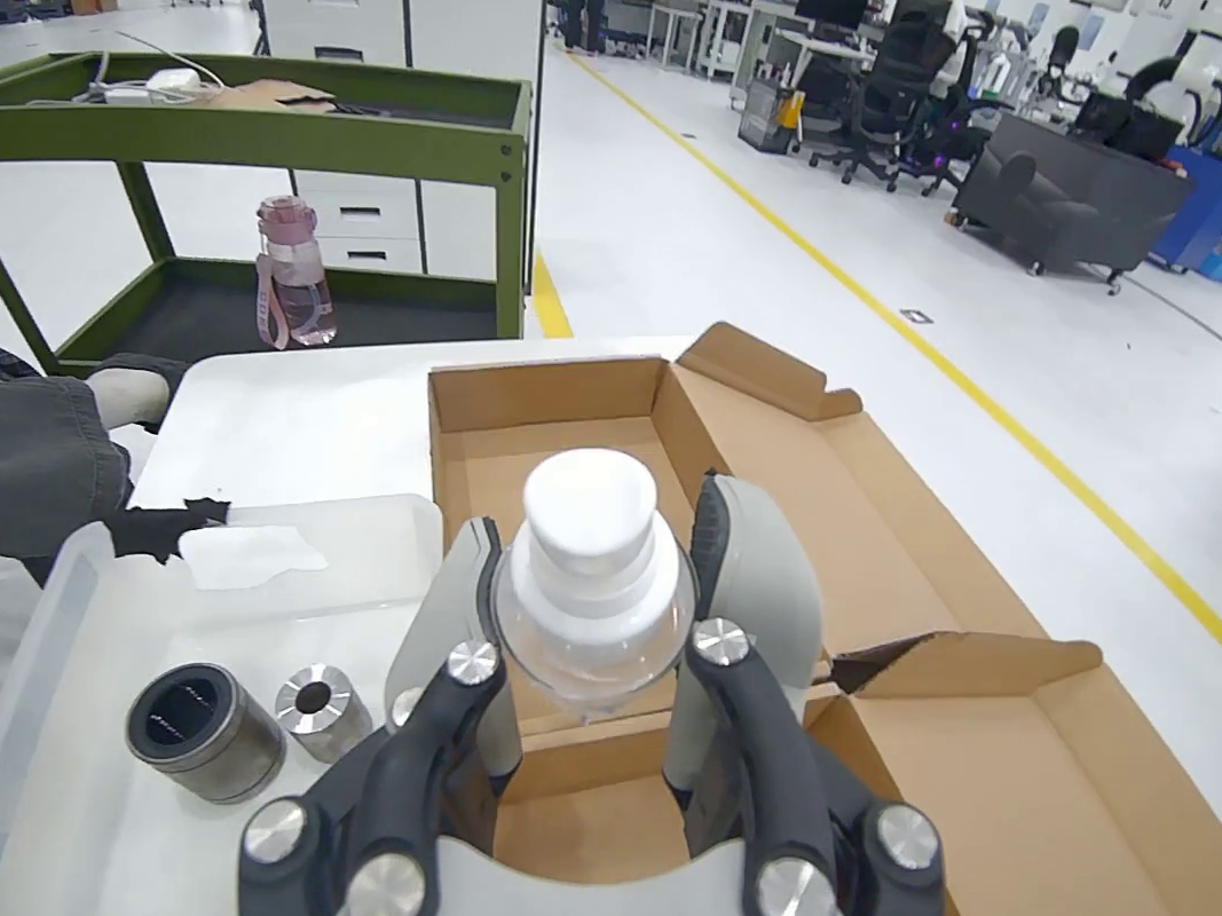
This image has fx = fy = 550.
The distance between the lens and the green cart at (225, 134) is 53.9cm.
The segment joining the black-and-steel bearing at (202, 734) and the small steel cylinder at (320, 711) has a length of 5.2cm.
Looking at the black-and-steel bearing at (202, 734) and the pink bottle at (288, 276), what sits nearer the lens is the black-and-steel bearing.
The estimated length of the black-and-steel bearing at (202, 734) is 8.0cm.
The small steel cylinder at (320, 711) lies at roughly 28.3cm from the camera.
